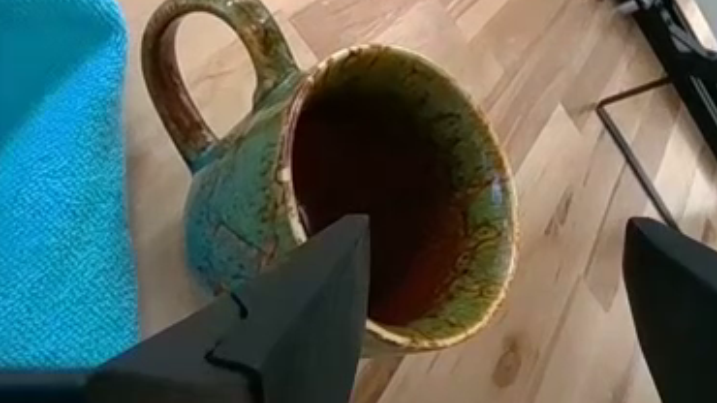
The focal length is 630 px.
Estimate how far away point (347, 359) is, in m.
0.092
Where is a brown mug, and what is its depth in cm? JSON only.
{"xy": [342, 194], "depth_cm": 27.2}
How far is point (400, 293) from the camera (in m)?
0.248
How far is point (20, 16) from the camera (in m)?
0.209
